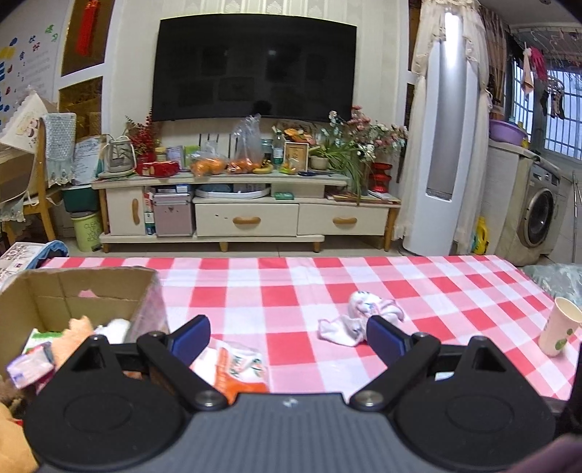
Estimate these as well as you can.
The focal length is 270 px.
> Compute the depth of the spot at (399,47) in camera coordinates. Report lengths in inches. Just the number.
47.3
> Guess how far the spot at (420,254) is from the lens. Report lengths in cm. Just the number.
142.3
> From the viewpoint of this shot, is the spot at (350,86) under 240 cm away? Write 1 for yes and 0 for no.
1
